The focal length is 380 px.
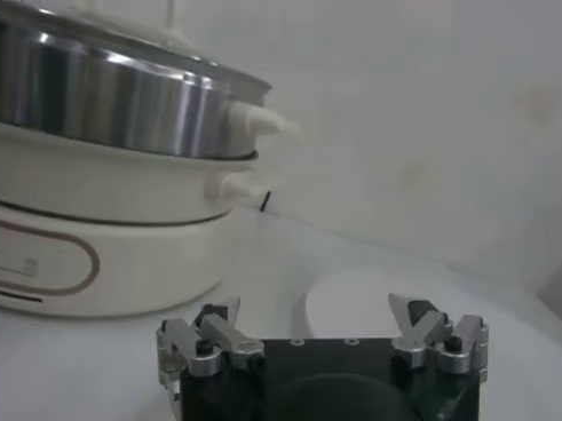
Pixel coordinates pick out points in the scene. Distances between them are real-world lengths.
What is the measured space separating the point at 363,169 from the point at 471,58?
256 mm

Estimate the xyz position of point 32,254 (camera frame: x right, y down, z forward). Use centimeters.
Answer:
(-18.2, 3.2, 28.5)

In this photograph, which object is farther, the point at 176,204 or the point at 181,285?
the point at 181,285

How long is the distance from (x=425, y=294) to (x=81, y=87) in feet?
1.57

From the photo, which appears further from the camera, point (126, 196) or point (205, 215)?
point (205, 215)

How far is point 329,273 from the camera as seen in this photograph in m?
0.53

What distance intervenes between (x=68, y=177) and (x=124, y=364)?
0.14 meters

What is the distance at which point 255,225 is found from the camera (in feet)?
2.15

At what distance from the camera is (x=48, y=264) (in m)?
0.29

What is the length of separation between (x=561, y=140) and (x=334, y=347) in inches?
26.11

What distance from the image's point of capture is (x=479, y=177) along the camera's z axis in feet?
2.15

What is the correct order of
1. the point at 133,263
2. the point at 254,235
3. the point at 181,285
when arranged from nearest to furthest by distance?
the point at 133,263
the point at 181,285
the point at 254,235

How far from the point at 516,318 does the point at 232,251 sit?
0.41 m

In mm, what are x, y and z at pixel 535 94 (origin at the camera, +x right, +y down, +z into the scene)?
(423, -193, 609)

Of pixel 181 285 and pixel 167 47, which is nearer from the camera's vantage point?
pixel 167 47

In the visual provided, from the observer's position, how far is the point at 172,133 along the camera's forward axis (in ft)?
0.95

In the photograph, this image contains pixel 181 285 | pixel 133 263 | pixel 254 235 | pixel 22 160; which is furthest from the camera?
pixel 254 235

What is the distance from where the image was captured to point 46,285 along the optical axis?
0.29 m

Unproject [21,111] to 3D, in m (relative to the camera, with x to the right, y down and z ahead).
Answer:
(-0.171, -0.065, 0.258)

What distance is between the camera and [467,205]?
0.67 meters

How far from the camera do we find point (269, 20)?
2.217 ft

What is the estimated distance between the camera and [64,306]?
0.30m

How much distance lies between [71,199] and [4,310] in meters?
0.12
